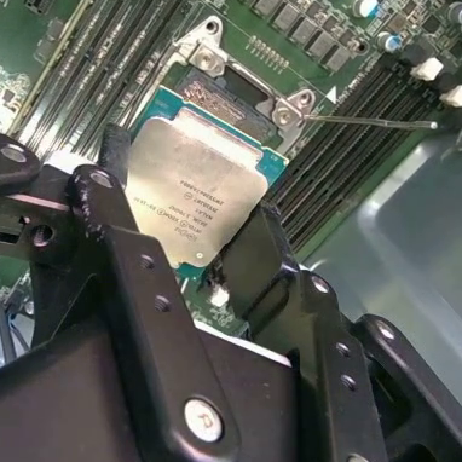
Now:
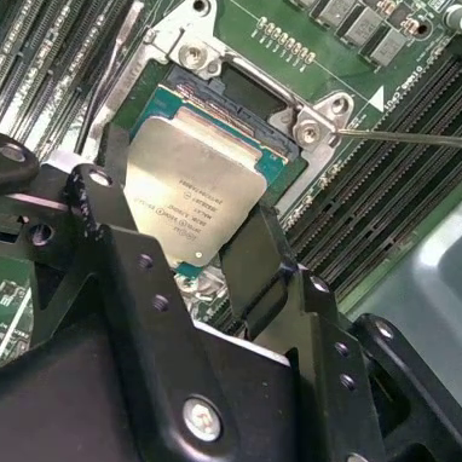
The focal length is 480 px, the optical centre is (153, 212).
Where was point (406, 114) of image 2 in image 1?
[351, 105]
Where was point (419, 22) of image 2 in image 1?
[359, 42]
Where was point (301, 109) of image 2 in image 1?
[278, 100]
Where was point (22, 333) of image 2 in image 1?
hidden
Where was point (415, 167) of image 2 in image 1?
[358, 144]
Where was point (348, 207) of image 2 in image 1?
[311, 172]
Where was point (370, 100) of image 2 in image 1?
[327, 95]
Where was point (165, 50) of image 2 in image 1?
[185, 56]
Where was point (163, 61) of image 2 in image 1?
[184, 63]
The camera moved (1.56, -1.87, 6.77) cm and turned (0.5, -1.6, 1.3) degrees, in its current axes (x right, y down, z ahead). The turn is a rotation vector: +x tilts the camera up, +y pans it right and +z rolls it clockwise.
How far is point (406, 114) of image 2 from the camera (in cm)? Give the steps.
Match in image 1: (351, 105)
Lens distortion: small
Corrected for the turn = (351, 105) rotated by (-0.5, 1.6, -1.3) degrees = (364, 103)
Parallax in x = 364 - 406 = -42 px
Pixels from centre = 364 - 153 = 211 px
Depth = (focal length · move right - pixels from centre · move ahead) / parallax = (480 · 1.56 - 211 · 6.77) / (-42) = (748.8 - 1428.47) / (-42) = -679.67 / (-42) = 16.2 cm
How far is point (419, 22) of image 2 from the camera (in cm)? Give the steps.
Match in image 1: (359, 42)
Lens distortion: small
Corrected for the turn = (359, 42) rotated by (-0.5, 1.6, -1.3) degrees = (370, 40)
Parallax in x = 370 - 419 = -49 px
Pixels from centre = 370 - 153 = 217 px
Depth = (focal length · move right - pixels from centre · move ahead) / parallax = (480 · 1.56 - 217 · 6.77) / (-49) = (748.8 - 1469.09) / (-49) = -720.29 / (-49) = 14.7 cm
